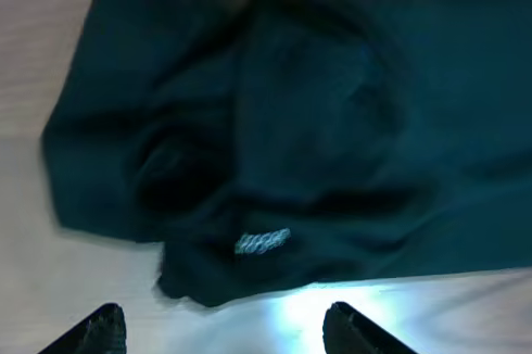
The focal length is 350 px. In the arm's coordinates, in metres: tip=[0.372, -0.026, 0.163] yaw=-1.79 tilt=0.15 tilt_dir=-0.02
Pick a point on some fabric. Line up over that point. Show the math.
Fabric: at (349, 124)
Where the gripper would land: (230, 180)
Error right in the picture ≈ 0.078 m
Error up in the picture ≈ 0.038 m
Picture right, in the arm's axes = (cos(yaw), sin(yaw)) = (cos(-1.79), sin(-1.79)) = (-0.217, -0.976)
Picture up, in the arm's axes = (-sin(yaw), cos(yaw)) = (0.976, -0.217)
Move = error right × picture right + error up × picture up = 0.078 × (-0.217, -0.976) + 0.038 × (0.976, -0.217) = (0.020, -0.084) m
New position = tip + move = (0.372, -0.026) + (0.020, -0.084) = (0.392, -0.110) m
Length of the move = √(0.020² + (-0.084)²) = 0.086 m
Lined up to begin with (within 0.02 m)? 0.086 ≥ 0.02, so no
